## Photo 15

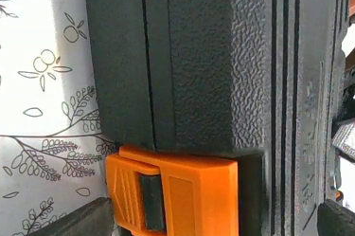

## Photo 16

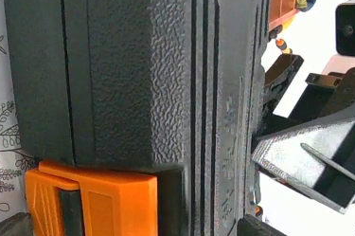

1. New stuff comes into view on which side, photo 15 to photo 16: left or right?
Right.
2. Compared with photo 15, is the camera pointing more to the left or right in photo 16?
Right.
